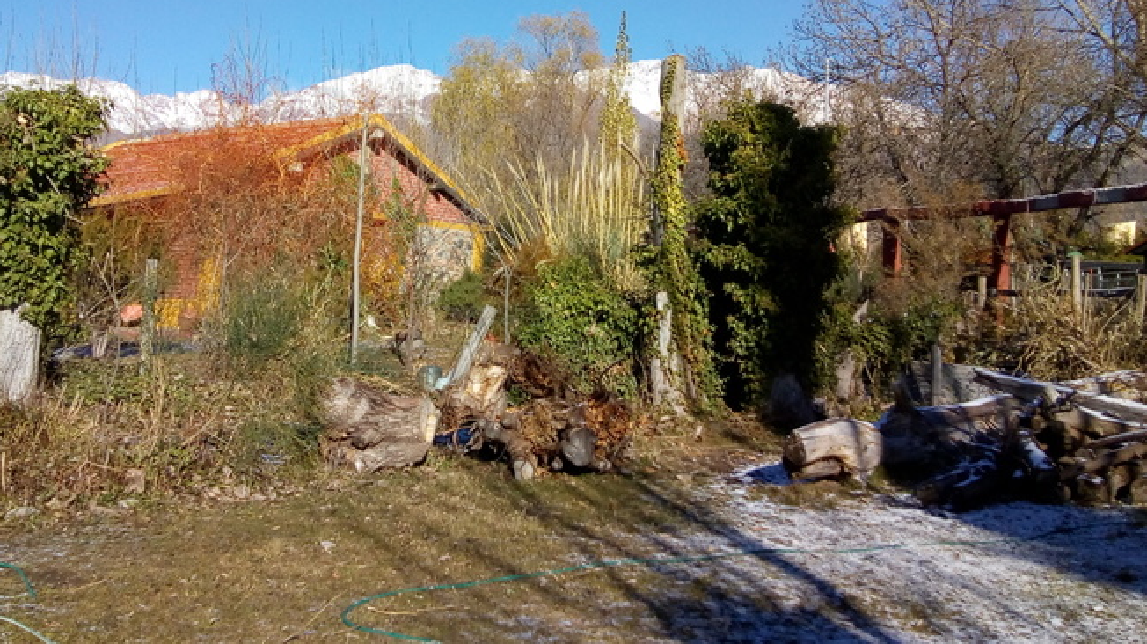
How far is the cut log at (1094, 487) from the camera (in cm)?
694.1
